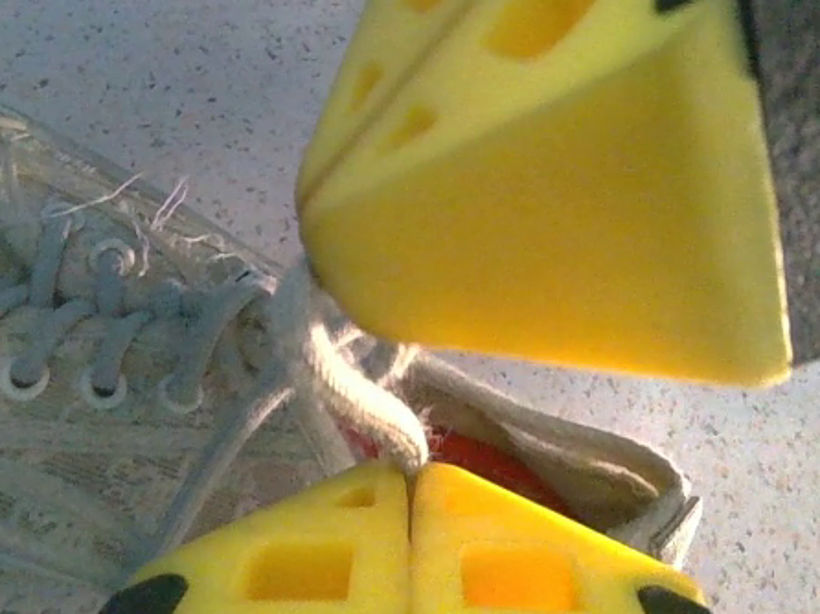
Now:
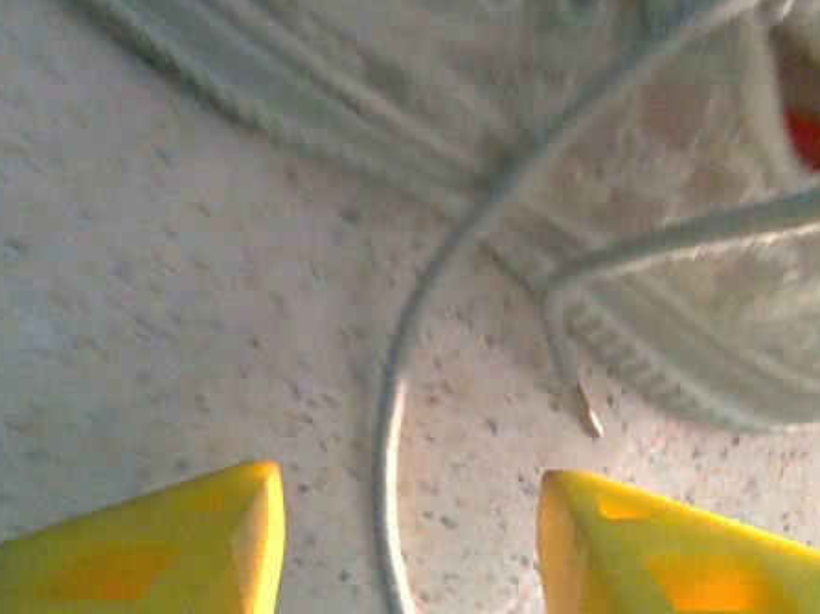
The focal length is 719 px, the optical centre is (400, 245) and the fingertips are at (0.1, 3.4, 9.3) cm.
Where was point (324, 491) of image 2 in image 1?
out of view
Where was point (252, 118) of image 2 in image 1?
out of view
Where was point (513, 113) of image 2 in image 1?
[125, 509]
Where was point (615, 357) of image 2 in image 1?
out of view
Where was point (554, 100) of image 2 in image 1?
[169, 487]
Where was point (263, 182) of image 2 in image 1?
out of view
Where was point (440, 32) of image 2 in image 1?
[45, 442]
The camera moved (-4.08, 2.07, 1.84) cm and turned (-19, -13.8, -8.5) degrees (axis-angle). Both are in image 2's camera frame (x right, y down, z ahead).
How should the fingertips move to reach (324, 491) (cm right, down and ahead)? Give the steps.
In image 1: out of view, so can't triangulate
Depth by eye ≈ 16.1 cm
Right of the camera = (x - centre x) * depth / focal length = (324 - 400) * 16.1 / 719 = -1.7 cm
Down from the camera = (y - centre y) * depth / focal length = (491 - 245) * 16.1 / 719 = 5.5 cm
From the fingertips = (right, down, depth) - fingertips = (-1.7, 5.5, 16.1) - (0.1, 3.4, 9.3) = (-1.8, 2.1, 6.8) cm
Between the fingers? no
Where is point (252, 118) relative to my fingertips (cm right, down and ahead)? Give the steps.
In image 1: out of view, so can't triangulate
Depth by eye ≈ 16.0 cm
Right of the camera = (x - centre x) * depth / focal length = (252 - 400) * 16.0 / 719 = -3.3 cm
Down from the camera = (y - centre y) * depth / focal length = (118 - 245) * 16.0 / 719 = -2.8 cm
From the fingertips = (right, down, depth) - fingertips = (-3.3, -2.8, 16.0) - (0.1, 3.4, 9.3) = (-3.4, -6.2, 6.7) cm
Between the fingers? no
